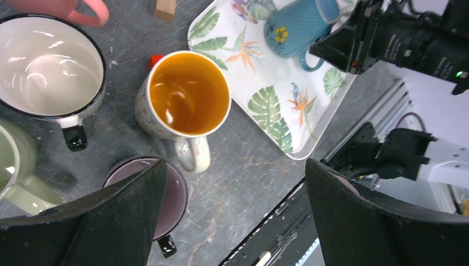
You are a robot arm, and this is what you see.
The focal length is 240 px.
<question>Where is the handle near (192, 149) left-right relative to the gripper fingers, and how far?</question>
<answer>left 4.5 centimeters</answer>
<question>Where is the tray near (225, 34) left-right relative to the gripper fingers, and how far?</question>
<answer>left 1.7 centimeters</answer>
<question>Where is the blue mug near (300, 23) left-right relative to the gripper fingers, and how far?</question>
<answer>right 10.0 centimeters</answer>
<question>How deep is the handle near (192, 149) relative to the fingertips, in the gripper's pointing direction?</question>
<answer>6.7 centimeters</answer>
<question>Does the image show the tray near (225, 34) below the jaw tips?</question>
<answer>no</answer>
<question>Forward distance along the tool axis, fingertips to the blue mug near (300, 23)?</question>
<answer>28.2 centimeters</answer>
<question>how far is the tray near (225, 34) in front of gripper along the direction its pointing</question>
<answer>28.9 centimeters</answer>
